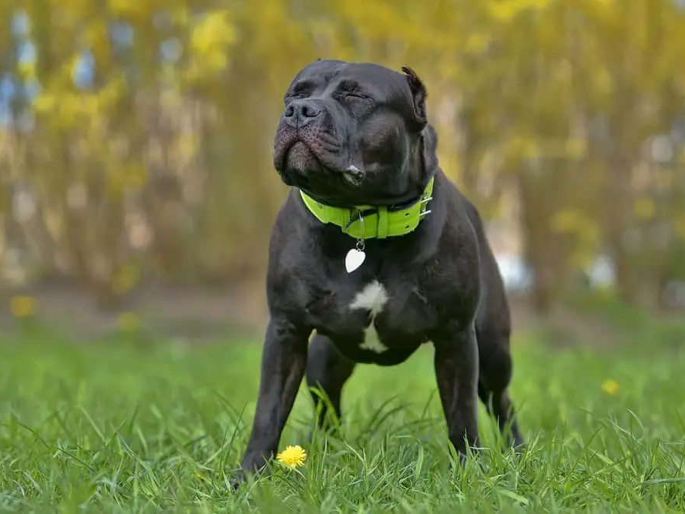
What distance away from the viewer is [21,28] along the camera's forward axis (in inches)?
300

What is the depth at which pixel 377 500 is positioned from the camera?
85.1 inches

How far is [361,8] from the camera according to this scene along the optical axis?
6.90m

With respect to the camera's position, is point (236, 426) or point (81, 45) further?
point (81, 45)

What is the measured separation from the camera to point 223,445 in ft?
8.62

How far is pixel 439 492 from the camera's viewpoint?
221cm

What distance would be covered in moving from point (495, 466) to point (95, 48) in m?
5.99

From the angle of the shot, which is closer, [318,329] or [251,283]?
[318,329]

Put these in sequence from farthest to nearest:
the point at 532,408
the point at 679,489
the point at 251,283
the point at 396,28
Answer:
the point at 251,283
the point at 396,28
the point at 532,408
the point at 679,489

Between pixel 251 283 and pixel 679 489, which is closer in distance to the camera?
pixel 679 489

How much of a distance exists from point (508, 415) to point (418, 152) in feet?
3.72

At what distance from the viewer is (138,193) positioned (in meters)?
8.06

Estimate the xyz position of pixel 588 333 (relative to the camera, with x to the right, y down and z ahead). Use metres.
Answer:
(2.17, 0.67, 7.84)

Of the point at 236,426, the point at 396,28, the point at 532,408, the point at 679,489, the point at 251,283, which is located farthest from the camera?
the point at 251,283

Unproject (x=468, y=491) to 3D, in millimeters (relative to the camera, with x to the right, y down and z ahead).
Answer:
(311, 580, 2190)

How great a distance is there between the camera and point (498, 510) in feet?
6.71

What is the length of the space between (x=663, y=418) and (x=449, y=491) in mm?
1756

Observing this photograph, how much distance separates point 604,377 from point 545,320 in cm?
277

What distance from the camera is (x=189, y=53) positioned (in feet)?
24.5

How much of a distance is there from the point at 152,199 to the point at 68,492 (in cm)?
619

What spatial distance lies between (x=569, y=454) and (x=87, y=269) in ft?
20.3

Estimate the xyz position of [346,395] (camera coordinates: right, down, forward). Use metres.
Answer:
(0.02, 0.76, 4.82)

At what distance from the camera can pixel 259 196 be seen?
26.4 ft
